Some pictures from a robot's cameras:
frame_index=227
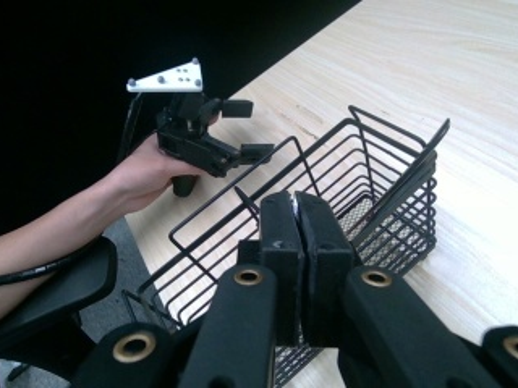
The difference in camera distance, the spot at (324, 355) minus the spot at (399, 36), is -21.5 centimeters.
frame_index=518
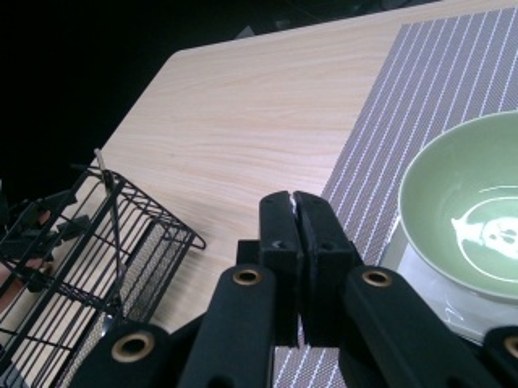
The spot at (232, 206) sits 40.6 centimeters from the camera.
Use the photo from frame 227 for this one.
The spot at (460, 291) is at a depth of 28.8 centimeters.
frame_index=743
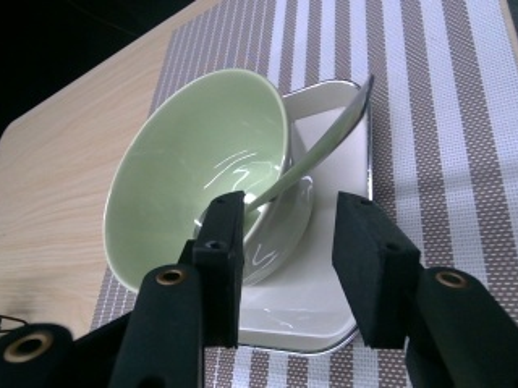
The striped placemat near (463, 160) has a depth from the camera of 16.7 centimeters.
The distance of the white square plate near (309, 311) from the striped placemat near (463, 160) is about 10.4 centimeters.
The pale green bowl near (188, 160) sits 22.5 centimeters from the camera.
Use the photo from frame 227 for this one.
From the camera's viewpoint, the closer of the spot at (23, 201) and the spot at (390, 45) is the spot at (390, 45).
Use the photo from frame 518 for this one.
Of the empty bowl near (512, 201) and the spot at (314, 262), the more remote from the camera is the empty bowl near (512, 201).
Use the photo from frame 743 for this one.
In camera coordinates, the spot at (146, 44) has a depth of 45.0 centimeters.
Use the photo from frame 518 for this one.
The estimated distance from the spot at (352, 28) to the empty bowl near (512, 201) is 33.5 centimeters.
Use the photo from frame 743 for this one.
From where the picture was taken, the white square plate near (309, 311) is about 17.8 centimeters away.
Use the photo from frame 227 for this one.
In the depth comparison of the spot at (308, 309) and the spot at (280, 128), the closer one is the spot at (308, 309).
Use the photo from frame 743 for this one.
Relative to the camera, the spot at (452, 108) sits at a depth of 18.0 centimeters.
